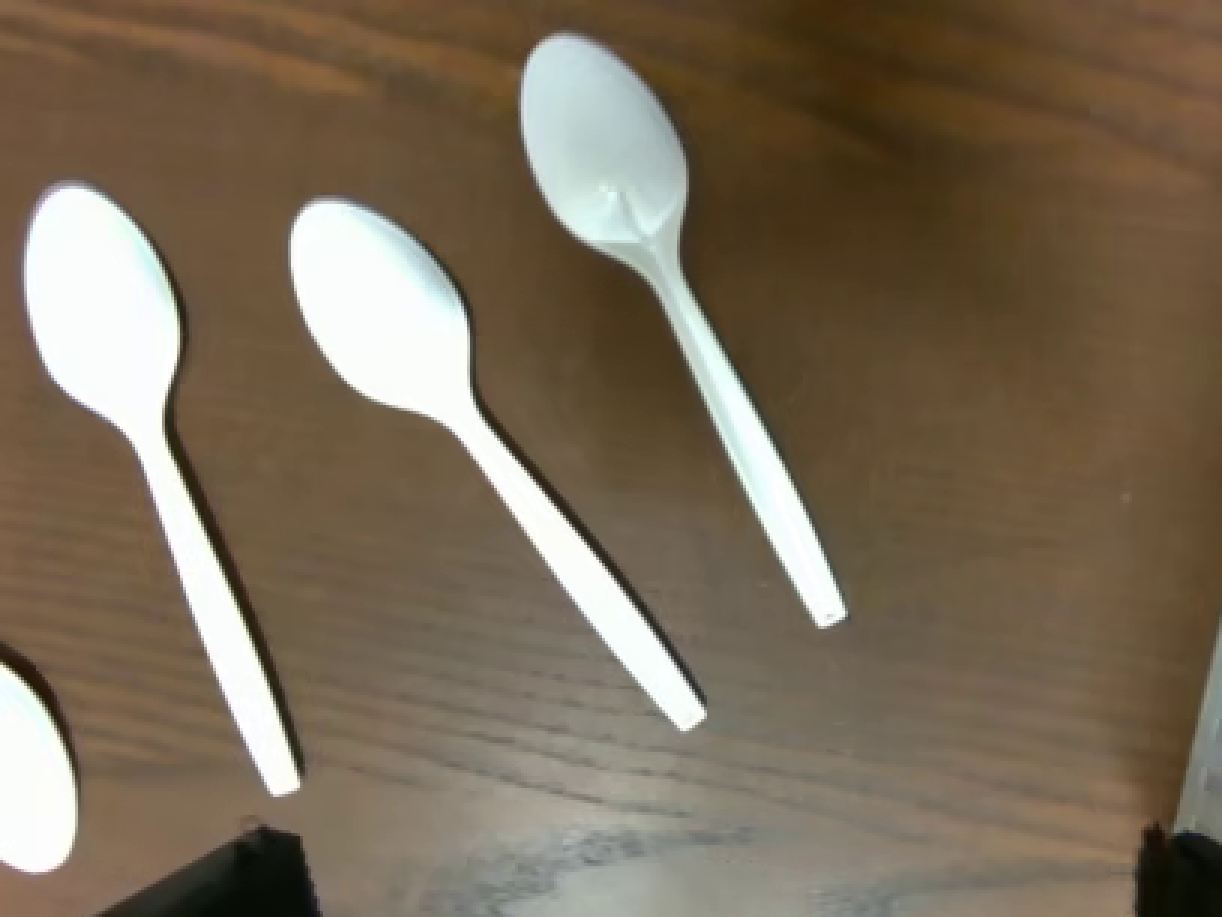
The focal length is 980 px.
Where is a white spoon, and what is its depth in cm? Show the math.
Position in the image: (384, 310)
Edge pixels: (309, 207), (682, 729)
Size in pixels = sqrt((682 - 309)**2 + (729 - 207)**2) = 642 px
Physical size ~ 16.8 cm
Depth = focal length * physical size / size in pixels = 980 * 16.8 / 642 = 25.6 cm
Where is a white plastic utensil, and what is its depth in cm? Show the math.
Position in the image: (103, 316)
Edge pixels: (60, 184), (249, 753)
Size in pixels = sqrt((249 - 60)**2 + (753 - 184)**2) = 600 px
Physical size ~ 15.7 cm
Depth = focal length * physical size / size in pixels = 980 * 15.7 / 600 = 25.6 cm
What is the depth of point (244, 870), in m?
0.085
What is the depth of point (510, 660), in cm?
25.8
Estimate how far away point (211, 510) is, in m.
0.256
